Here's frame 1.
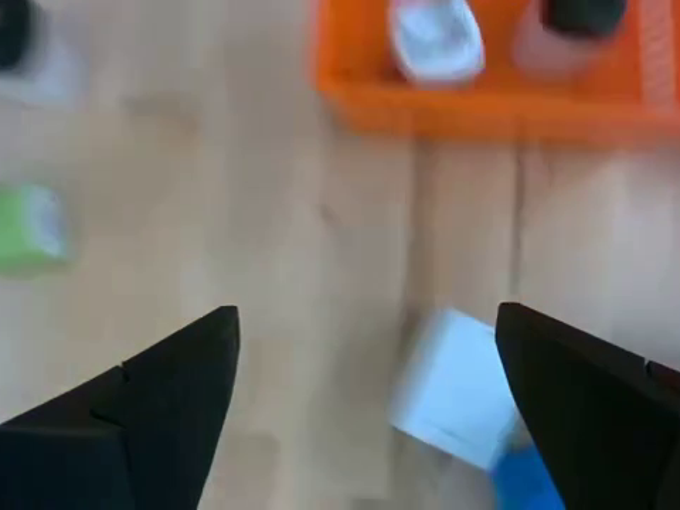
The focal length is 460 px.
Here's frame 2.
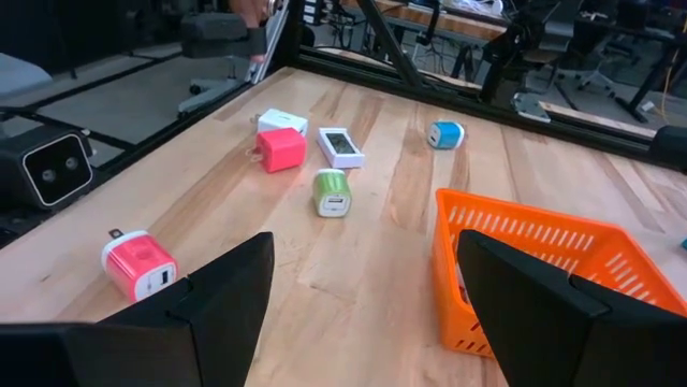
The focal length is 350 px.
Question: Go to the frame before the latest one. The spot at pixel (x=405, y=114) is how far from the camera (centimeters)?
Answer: Approx. 15.8 cm.

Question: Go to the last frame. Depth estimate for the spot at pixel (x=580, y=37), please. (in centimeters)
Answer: Approx. 338.8 cm.

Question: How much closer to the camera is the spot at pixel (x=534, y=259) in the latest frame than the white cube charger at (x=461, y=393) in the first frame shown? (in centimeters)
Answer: 8.3 cm.

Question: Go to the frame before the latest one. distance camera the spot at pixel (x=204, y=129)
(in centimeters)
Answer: Approx. 18.9 cm.

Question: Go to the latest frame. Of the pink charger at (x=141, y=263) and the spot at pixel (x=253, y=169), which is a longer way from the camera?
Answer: The spot at pixel (x=253, y=169).

